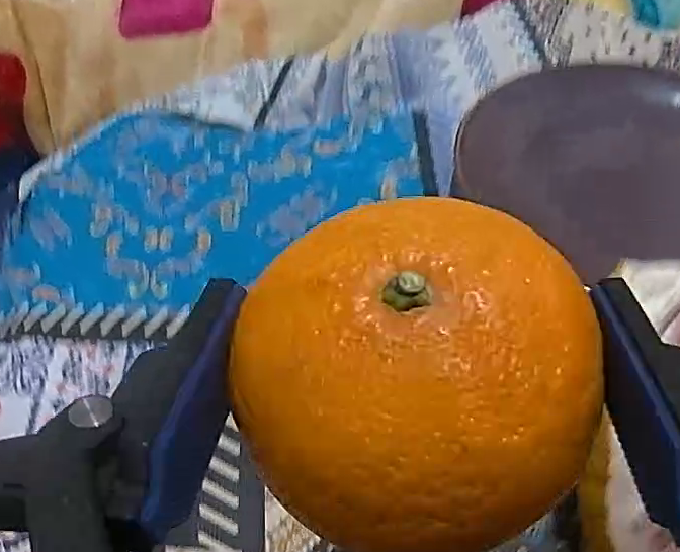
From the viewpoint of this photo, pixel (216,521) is 8 inches away.
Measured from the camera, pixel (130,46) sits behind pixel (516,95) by 7 inches.
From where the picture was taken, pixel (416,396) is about 3 inches away.
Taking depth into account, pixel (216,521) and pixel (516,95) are 10 inches apart.
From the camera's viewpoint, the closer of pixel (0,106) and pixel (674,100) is pixel (674,100).
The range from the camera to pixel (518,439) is 3 inches.
